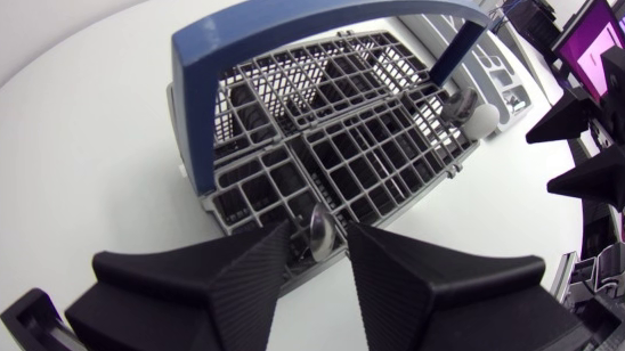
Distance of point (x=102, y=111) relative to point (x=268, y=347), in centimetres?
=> 38.6 cm.
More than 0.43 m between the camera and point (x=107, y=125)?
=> No.
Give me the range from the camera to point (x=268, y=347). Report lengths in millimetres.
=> 225 mm.
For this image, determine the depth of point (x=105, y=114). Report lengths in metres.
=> 0.284 m.
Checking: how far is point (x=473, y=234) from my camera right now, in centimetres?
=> 34.3 cm.
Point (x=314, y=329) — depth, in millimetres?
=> 253 mm.
